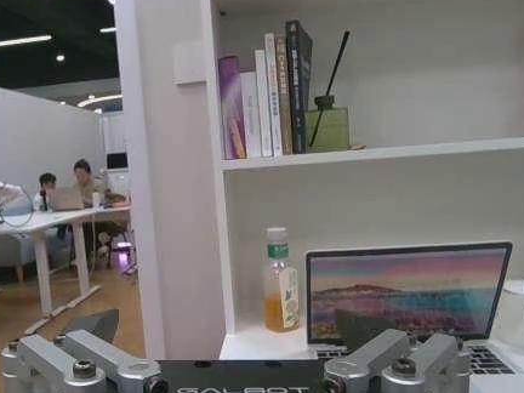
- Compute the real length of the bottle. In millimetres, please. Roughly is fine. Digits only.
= 203
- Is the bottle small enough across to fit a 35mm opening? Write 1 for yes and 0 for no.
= 0
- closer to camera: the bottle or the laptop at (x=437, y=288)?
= laptop
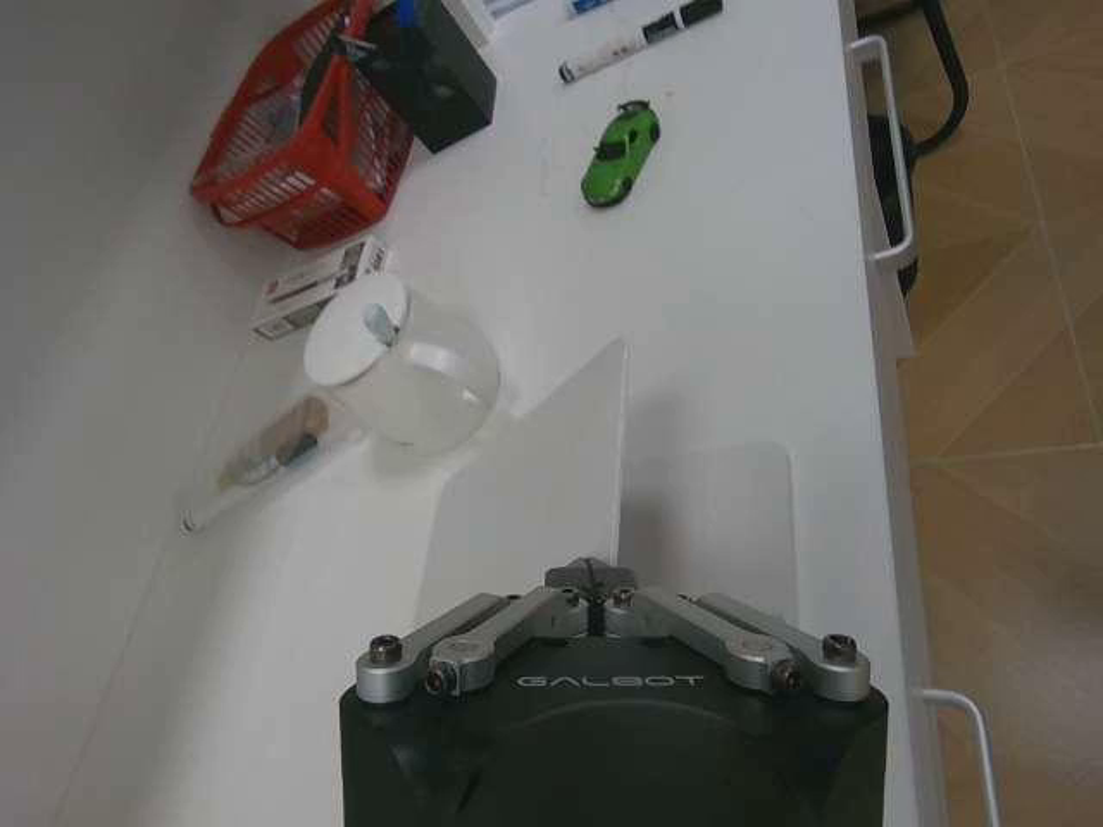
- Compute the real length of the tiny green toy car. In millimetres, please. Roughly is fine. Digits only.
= 87
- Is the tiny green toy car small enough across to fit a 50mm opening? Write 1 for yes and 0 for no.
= 1
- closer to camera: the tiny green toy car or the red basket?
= tiny green toy car
